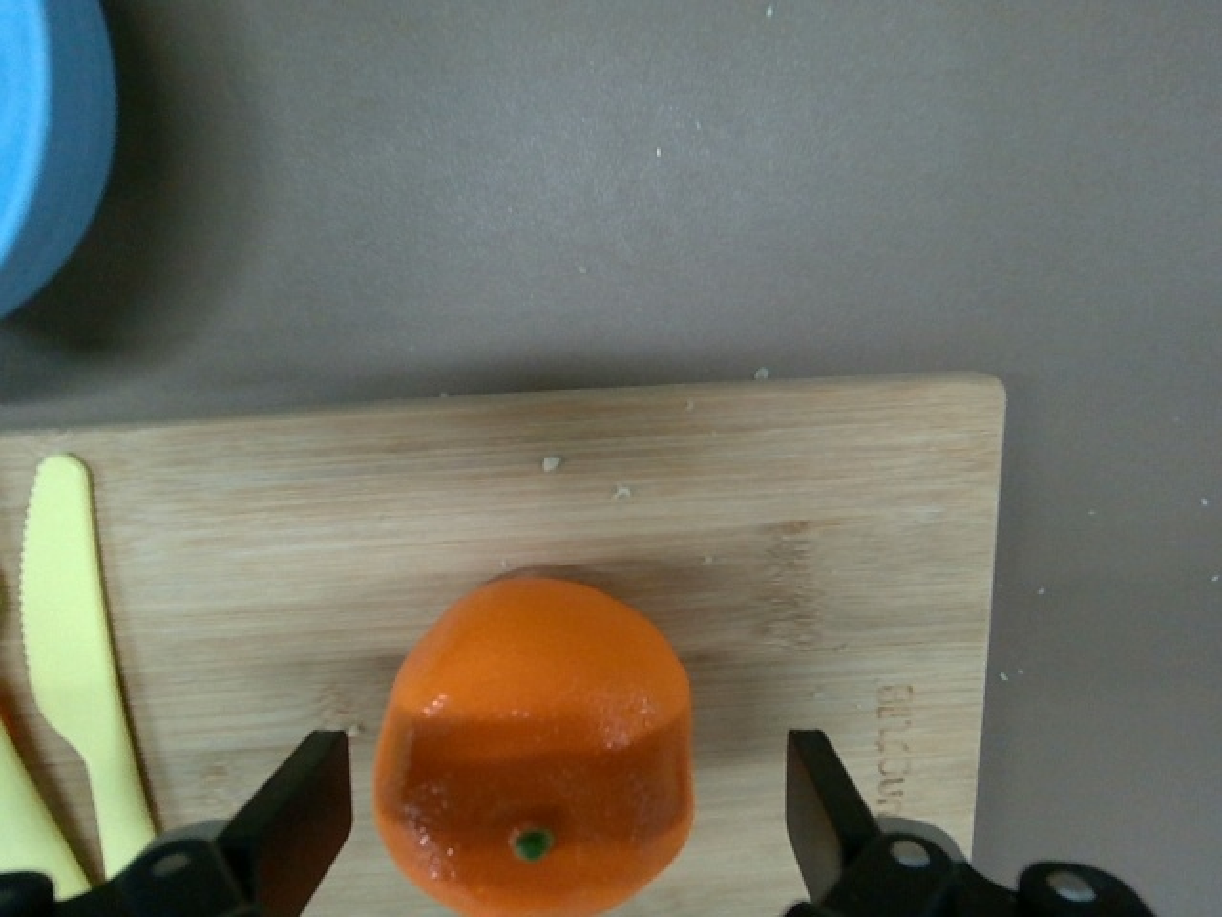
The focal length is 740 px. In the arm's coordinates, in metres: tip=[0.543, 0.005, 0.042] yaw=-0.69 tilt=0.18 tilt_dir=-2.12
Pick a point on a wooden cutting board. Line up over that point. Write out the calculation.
Wooden cutting board: at (799, 526)
Going straight down, the gripper lands at: (570, 746)
Gap right in the image: about 0.058 m
Gap up in the image: about 0.038 m
Image right, in the arm's axes = (cos(yaw), sin(yaw)) = (cos(-0.69), sin(-0.69)) = (0.771, -0.637)
Image up, in the arm's axes = (-sin(yaw), cos(yaw)) = (0.637, 0.771)
Move = gap right * image right + gap up * image up = 0.058 * (0.771, -0.637) + 0.038 * (0.637, 0.771) = (0.069, -0.008) m
Target = tip + move = (0.543, 0.005) + (0.069, -0.008) = (0.612, -0.003) m
Distance to move = sqrt(0.069^2 + (-0.008)^2) = 0.069 m
Lined up to begin with (within 0.02 m)? 0.069 >= 0.02, so no
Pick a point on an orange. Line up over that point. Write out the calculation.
Orange: at (531, 768)
Going straight down, the gripper lands at: (570, 746)
Gap right in the image: about -0.007 m
Gap up in the image: about 0.011 m, after correcting for the viewing angle (in raw pixels, the point is below the landing spot)
Image right, in the arm's axes = (cos(yaw), sin(yaw)) = (cos(-0.69), sin(-0.69)) = (0.771, -0.637)
Image up, in the arm's axes = (-sin(yaw), cos(yaw)) = (0.637, 0.771)
Move = gap right * image right + gap up * image up = -0.007 * (0.771, -0.637) + 0.011 * (0.637, 0.771) = (0.002, 0.013) m
Target = tip + move = (0.543, 0.005) + (0.002, 0.013) = (0.545, 0.018) m
Distance to move = sqrt(0.002^2 + 0.013^2) = 0.013 m
Lined up to begin with (within 0.02 m)? 0.013 < 0.02, so yes
